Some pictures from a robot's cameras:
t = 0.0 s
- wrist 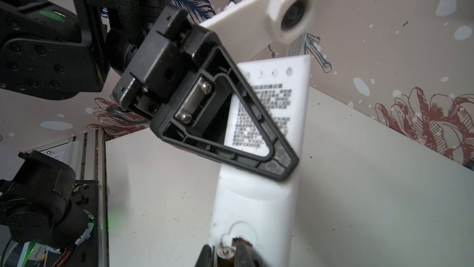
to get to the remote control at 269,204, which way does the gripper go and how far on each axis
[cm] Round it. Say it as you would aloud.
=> Right three centimetres; up two centimetres; forward one centimetre.
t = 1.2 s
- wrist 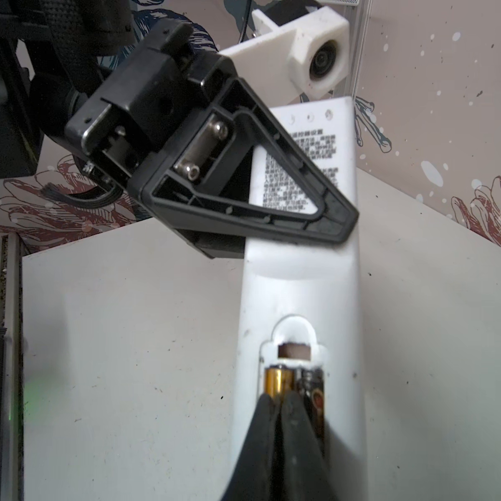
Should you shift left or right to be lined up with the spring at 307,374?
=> Right.
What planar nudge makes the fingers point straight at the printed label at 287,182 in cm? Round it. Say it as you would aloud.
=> Right one centimetre; up six centimetres.
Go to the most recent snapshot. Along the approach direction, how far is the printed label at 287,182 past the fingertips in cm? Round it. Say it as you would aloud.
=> Six centimetres.
